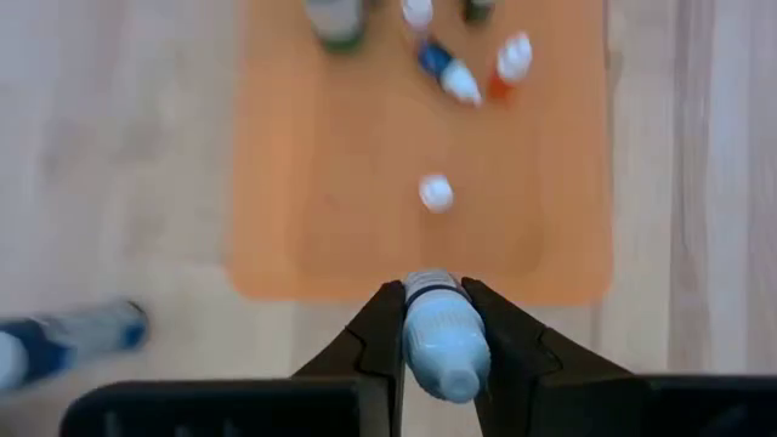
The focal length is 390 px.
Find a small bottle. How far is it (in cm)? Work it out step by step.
Position in the image: (514, 60)
Endpoints: (502, 98), (522, 33)
Apparent span = sqrt((522 - 502)**2 + (98 - 33)**2) = 68 px
Physical span ~ 4.0 cm
Depth = focal length * physical span / apparent span = 390 * 4.0 / 68 = 22.9 cm
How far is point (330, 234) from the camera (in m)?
0.252
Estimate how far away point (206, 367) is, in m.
0.245
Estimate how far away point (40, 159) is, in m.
0.262
